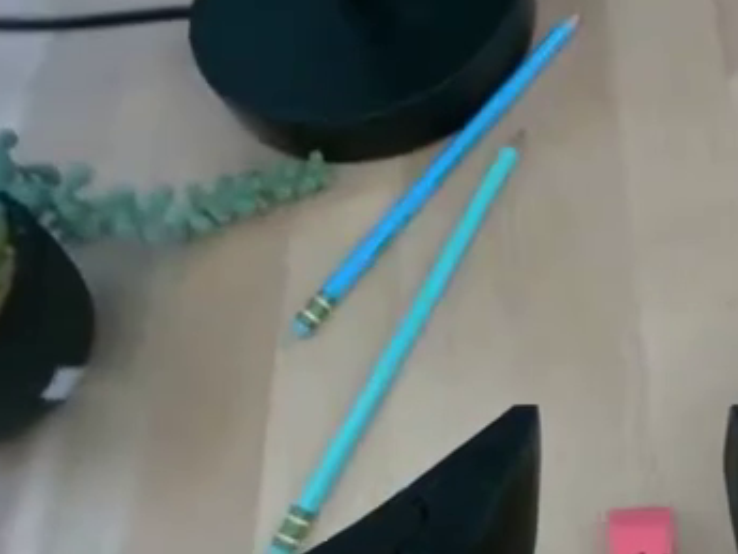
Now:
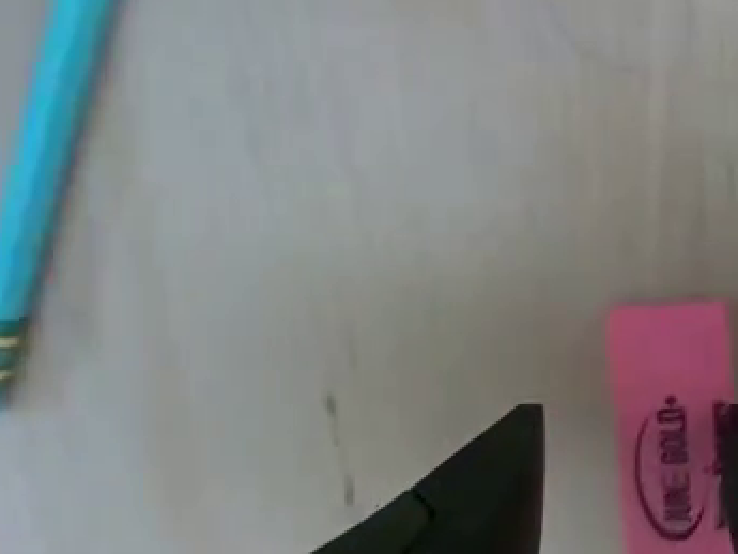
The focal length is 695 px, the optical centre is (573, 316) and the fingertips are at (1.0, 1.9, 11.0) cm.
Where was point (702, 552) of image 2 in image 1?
out of view
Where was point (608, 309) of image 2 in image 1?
[606, 512]
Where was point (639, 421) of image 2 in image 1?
out of view
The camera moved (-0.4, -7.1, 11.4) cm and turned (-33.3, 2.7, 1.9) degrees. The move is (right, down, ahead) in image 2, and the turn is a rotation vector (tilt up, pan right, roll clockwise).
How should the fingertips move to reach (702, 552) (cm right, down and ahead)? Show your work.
Match in image 1: out of view, so can't triangulate
Estimated depth ≈ 11.5 cm
Right of the camera = (x − centre x) × depth ÷ focal length = (702 − 573) × 11.5 ÷ 695 = 2.1 cm
Down from the camera = (y − centre y) × depth ÷ focal length = (552 − 316) × 11.5 ÷ 695 = 3.9 cm
From the fingertips = (right, down, depth) − fingertips = (2.1, 3.9, 11.5) − (1.0, 1.9, 11.0) = (1.1, 2.0, 0.5) cm
Would closing now pinch that exact spot? no
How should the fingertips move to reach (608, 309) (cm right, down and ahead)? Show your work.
Match in image 1: (606, 512)
Lens distortion: small
Without the rotation = (606, 512) rotated by (33.3, -2.7, -1.9) degrees = (572, 96)
Disparity in y = 96 − 309 = -213 px
Pixels from centre = 96 − 316 = -220 px
Depth = (focal length × move down − pixels from centre × move ahead) ÷ disparity = (695 × (-7.1) − (-220) × 11.4) ÷ (-213) = (-4934.5 − (-2508)) ÷ (-213) = -2426.5 ÷ (-213) = 11.4 cm
Right of the camera = (x − centre x) × depth ÷ focal length = (608 − 573) × 11.4 ÷ 695 = 0.6 cm
Down from the camera = (y − centre y) × depth ÷ focal length = (309 − 316) × 11.4 ÷ 695 = -0.1 cm
From the fingertips = (right, down, depth) − fingertips = (0.6, -0.1, 11.4) − (1.0, 1.9, 11.0) = (-0.4, -2.0, 0.4) cm
Would closing now pinch that exact spot? maybe
